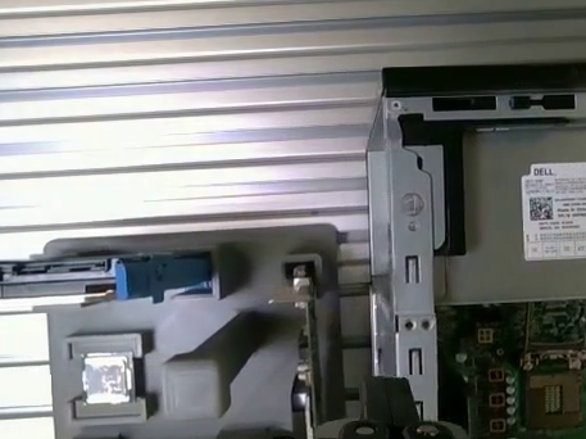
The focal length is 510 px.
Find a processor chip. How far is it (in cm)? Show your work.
Pixel: (108, 381)
Edge pixels: (82, 378), (132, 378)
Size in the image = 132 − 82 = 50 px
Real size ≈ 3.6 cm
Depth = focal length × real size ÷ size in the image = 510 × 3.6 ÷ 50 = 36.7 cm
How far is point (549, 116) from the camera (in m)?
0.213
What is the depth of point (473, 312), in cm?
36.4
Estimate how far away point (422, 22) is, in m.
0.376
